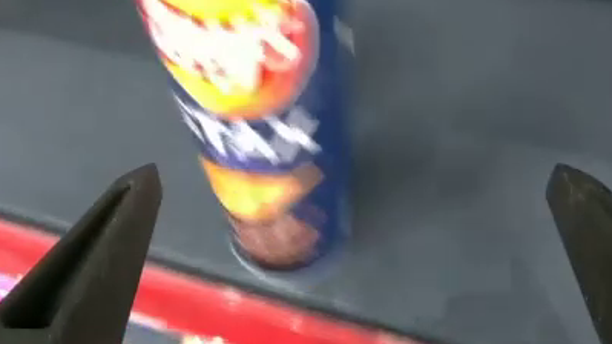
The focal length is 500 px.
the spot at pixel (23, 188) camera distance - 29.7 centimeters
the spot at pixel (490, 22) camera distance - 36.0 centimeters
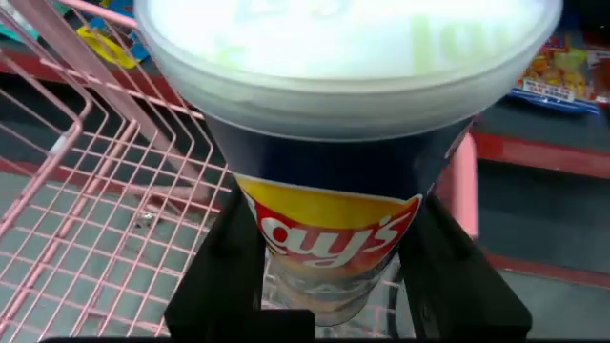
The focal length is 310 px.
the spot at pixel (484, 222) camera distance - 82.0 centimeters
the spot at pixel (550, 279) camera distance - 79.1 centimeters
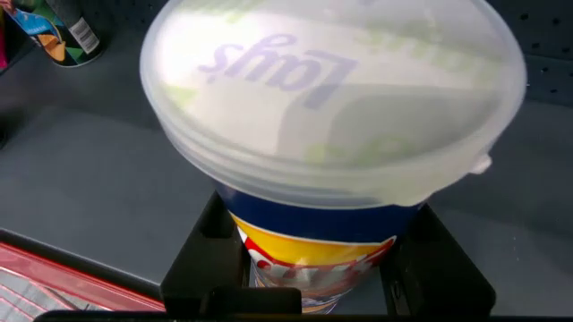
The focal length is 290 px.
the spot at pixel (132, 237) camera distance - 24.0 centimeters
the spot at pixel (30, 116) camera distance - 31.3 centimeters
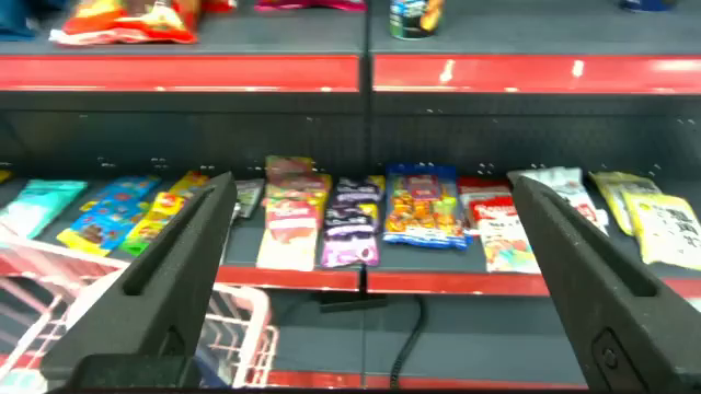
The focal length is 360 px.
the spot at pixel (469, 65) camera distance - 38.6 centimeters
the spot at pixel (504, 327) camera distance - 100.8 centimeters
